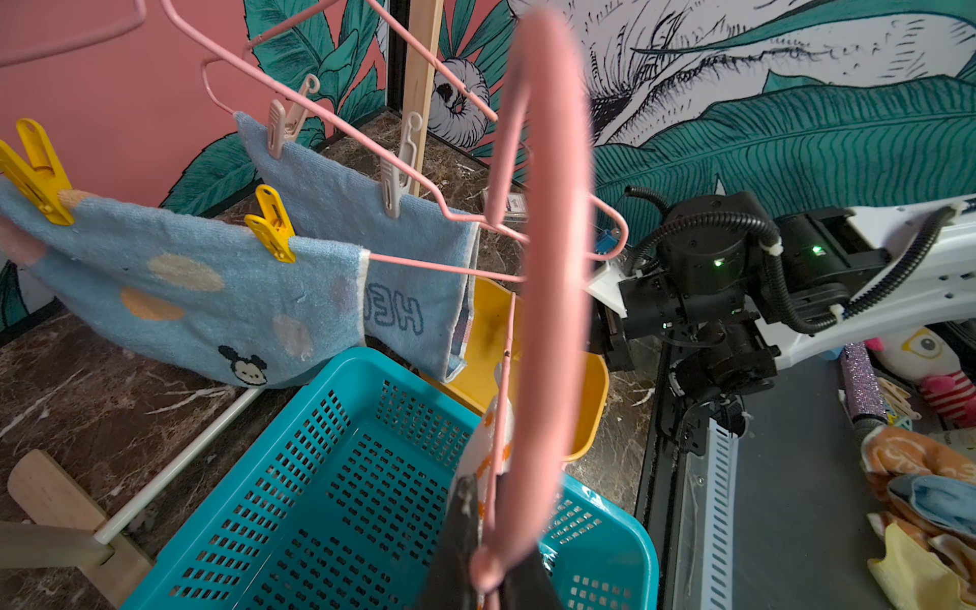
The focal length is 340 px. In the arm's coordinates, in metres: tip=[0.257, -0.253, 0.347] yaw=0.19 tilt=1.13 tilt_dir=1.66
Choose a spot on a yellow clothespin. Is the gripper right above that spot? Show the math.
Yellow clothespin: pixel (272, 230)
Where the gripper would land: (479, 488)
Offset right in the picture ≈ -0.116 m
Offset up in the picture ≈ 0.142 m
Picture right, in the arm's axes = (cos(yaw), sin(yaw)) = (cos(0.19), sin(0.19)) = (0.982, 0.189)
Picture up, in the arm's axes = (-sin(yaw), cos(yaw)) = (-0.189, 0.982)
Move = offset right * picture right + offset up * picture up = -0.116 * (0.982, 0.189) + 0.142 * (-0.189, 0.982) = (-0.141, 0.118) m
Goal = tip + move = (0.257, -0.253) + (-0.141, 0.118) = (0.116, -0.135) m
Length of the move = sqrt((-0.141)^2 + 0.118^2) = 0.184 m
Lined up (within 0.02 m)? 0.184 >= 0.02, so no
